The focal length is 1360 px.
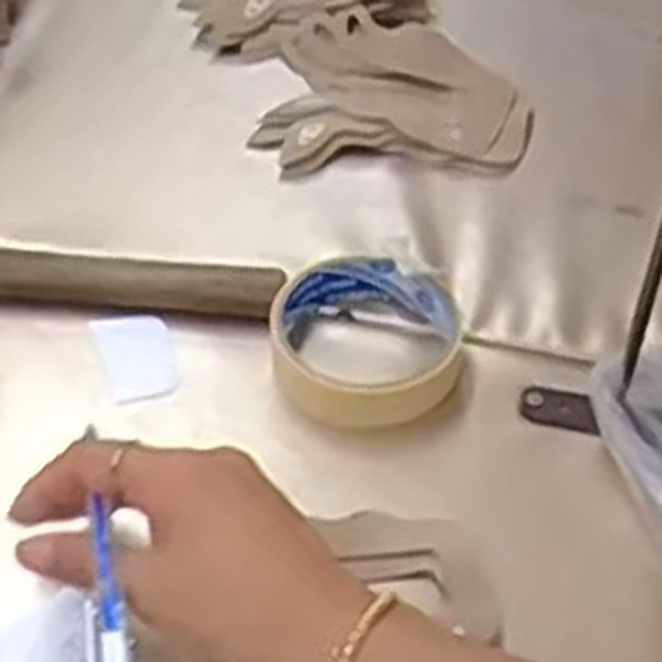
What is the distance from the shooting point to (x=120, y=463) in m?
0.47

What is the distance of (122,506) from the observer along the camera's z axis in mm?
471

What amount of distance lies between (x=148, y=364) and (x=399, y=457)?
0.12 m

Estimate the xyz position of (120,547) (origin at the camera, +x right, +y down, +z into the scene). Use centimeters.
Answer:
(-7.3, 7.5, 46.7)

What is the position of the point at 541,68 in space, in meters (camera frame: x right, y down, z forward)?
(0.117, -0.145, 0.774)

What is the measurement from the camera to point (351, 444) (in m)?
0.59

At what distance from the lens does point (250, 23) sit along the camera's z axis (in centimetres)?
78.5

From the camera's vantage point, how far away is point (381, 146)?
2.366ft

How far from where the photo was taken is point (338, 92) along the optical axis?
76.0 cm

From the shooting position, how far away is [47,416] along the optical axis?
579 mm

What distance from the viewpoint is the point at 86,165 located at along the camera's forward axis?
732 millimetres

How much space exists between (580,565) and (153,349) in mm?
212

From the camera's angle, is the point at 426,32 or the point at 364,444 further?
the point at 426,32

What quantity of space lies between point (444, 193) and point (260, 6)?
0.551ft

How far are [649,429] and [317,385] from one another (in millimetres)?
143

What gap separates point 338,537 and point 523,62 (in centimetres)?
33.1

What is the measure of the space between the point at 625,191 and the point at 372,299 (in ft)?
0.51

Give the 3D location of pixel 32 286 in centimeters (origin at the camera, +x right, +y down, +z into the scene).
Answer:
(-13.8, -2.0, 63.4)

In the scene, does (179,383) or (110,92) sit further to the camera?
(110,92)

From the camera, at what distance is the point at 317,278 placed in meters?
0.64
